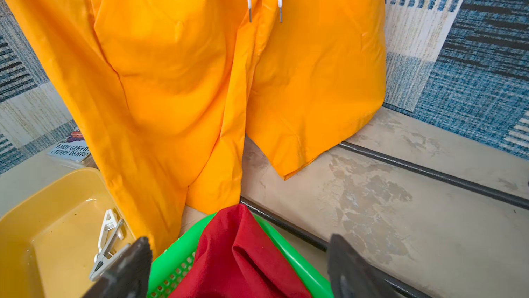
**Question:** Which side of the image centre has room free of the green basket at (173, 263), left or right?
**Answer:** Right

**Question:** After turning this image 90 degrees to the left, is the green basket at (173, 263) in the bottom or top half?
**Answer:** Bottom

